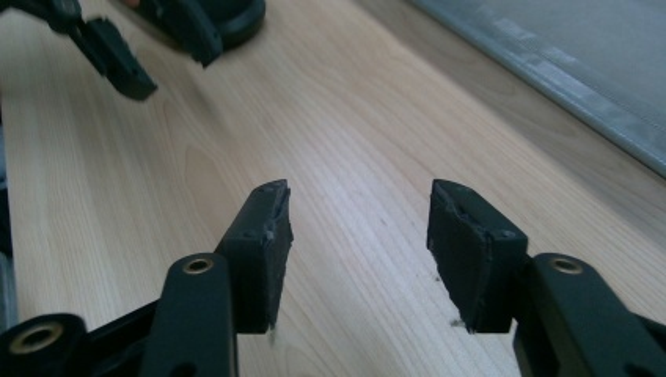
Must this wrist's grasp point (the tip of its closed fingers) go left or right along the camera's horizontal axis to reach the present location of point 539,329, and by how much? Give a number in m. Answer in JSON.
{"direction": "right", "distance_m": 0.032}

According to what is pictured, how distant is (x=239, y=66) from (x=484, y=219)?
0.878 ft

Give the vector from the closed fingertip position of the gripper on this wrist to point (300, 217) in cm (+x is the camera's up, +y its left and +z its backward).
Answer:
(-1.2, 2.8, -10.0)

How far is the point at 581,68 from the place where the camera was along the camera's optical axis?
251 mm

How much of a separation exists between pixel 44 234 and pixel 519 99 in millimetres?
340

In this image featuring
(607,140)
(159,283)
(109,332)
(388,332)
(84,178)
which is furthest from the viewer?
(84,178)

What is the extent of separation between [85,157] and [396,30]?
10.76 inches

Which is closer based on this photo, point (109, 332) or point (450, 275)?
point (109, 332)

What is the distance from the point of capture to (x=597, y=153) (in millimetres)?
217

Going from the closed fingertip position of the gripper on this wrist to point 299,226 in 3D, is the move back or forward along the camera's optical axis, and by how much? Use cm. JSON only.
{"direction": "forward", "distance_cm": 9.7}

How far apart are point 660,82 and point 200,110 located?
33.4 centimetres

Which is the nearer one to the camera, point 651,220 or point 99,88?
point 651,220

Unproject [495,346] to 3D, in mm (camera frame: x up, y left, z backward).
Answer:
(-77, -80, -166)

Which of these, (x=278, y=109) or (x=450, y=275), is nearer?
(x=450, y=275)

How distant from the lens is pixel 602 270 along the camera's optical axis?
0.18 metres

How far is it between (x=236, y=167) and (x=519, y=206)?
183mm

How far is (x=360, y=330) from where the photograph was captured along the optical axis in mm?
175

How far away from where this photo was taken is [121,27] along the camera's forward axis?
1.127 feet

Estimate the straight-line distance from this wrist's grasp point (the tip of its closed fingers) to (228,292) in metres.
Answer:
0.06

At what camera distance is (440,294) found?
0.594 feet

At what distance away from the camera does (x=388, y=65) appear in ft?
0.91

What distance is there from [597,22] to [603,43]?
0.088ft

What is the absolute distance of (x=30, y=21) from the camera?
0.37 metres

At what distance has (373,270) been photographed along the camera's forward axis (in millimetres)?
191

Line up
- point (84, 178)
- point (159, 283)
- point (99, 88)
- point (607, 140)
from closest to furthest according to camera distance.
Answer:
1. point (159, 283)
2. point (607, 140)
3. point (84, 178)
4. point (99, 88)

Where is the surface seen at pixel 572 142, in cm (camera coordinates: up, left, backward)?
(3.0, -15.8, -22.3)

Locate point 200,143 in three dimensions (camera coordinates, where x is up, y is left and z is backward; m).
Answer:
(0.033, 0.098, -0.252)
